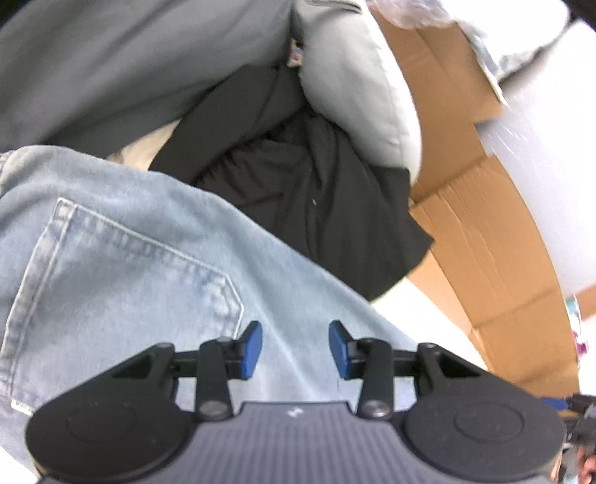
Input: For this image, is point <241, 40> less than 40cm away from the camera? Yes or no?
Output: Yes
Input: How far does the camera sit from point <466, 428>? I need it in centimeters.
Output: It's about 4.5cm away.
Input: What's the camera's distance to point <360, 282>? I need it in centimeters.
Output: Maybe 22.6cm.
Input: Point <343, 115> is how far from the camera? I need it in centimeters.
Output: Its depth is about 20.2cm.
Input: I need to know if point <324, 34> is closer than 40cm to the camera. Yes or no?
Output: Yes
